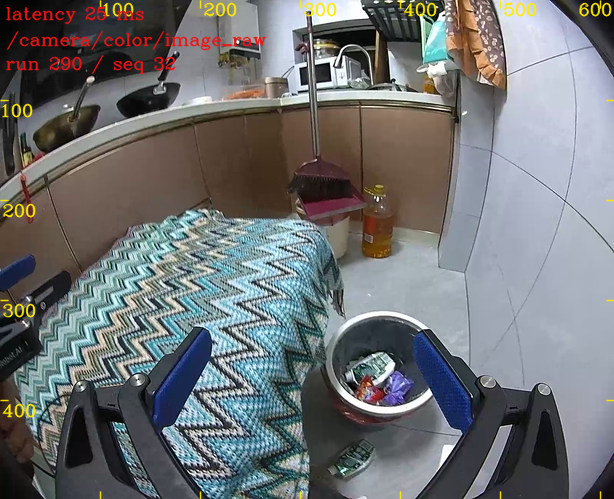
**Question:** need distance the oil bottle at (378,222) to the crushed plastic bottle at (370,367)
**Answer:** 0.703 m.

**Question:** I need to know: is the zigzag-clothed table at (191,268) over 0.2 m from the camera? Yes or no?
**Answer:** Yes.

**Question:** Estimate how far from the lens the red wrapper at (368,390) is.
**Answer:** 0.469 m.

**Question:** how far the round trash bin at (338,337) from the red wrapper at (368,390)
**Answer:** 0.151 m.

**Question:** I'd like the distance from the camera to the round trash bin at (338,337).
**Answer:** 0.479 m.

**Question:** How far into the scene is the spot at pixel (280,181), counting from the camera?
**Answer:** 1.287 m.

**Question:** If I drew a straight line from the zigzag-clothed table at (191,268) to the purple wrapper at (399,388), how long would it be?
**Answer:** 0.506 m.

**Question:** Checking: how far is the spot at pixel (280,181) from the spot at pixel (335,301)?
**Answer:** 0.923 m.

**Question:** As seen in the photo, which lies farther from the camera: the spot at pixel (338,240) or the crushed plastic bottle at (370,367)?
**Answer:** The spot at pixel (338,240).

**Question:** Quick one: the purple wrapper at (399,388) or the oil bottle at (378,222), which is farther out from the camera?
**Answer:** The oil bottle.

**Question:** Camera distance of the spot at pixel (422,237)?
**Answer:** 1.202 m.

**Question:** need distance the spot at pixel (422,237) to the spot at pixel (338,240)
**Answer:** 0.491 m.

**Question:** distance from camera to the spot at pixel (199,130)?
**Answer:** 0.711 m.

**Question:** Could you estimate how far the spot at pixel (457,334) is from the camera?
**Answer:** 0.728 m.

